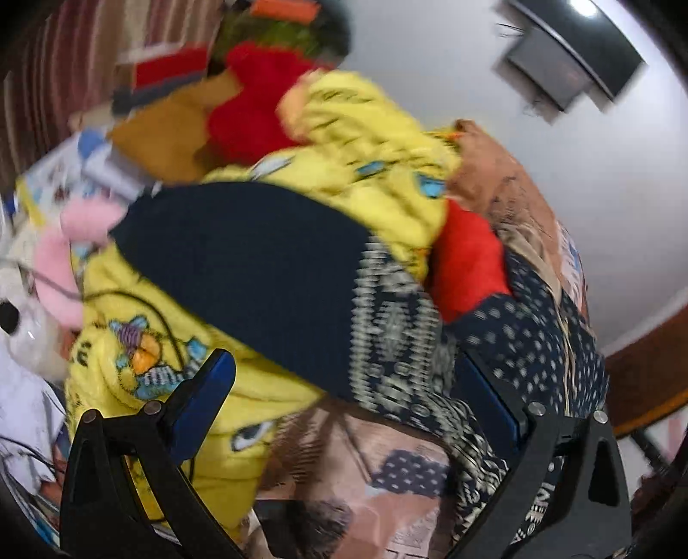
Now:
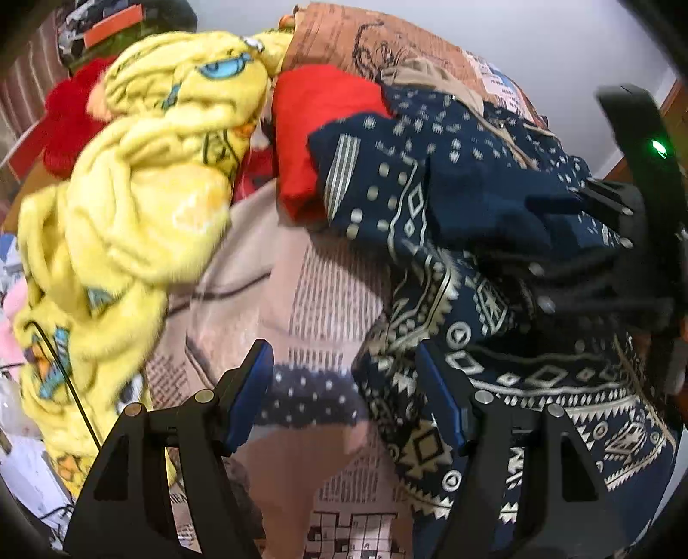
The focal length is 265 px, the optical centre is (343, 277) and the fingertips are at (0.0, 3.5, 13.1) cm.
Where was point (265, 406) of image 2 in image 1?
[382, 475]
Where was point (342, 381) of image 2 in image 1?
[437, 470]
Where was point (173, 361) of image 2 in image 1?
[308, 422]
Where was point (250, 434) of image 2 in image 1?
[366, 491]
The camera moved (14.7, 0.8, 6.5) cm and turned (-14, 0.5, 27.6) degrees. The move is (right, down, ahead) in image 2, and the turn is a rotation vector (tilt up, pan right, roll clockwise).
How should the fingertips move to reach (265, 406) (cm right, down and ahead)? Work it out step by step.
Match in image 1: (382, 475)
Lens distortion: too large to triangulate
Estimated depth: about 14.6 cm
Right of the camera: about -4.9 cm
Down from the camera: about 8.1 cm
From the fingertips = (right, down, depth) - fingertips = (-4.9, 8.1, 14.6) - (0.0, 3.5, 13.1) = (-4.9, 4.6, 1.5) cm
Would the fingertips close on that exact spot? no
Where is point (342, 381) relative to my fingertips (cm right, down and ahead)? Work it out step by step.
Match in image 1: (437, 470)
Lens distortion: too large to triangulate
Estimated depth: about 15.3 cm
Right of the camera: about -0.1 cm
Down from the camera: about 6.3 cm
From the fingertips = (right, down, depth) - fingertips = (-0.1, 6.3, 15.3) - (0.0, 3.5, 13.1) = (-0.1, 2.8, 2.2) cm
Would the fingertips close on that exact spot? no
